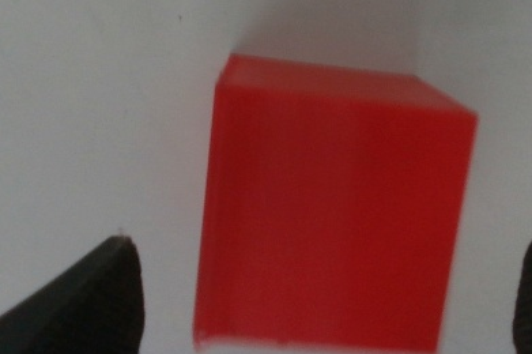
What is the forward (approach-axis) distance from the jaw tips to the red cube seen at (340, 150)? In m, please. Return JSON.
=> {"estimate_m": 0.016}
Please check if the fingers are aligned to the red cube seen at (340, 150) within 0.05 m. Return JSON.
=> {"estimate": true}
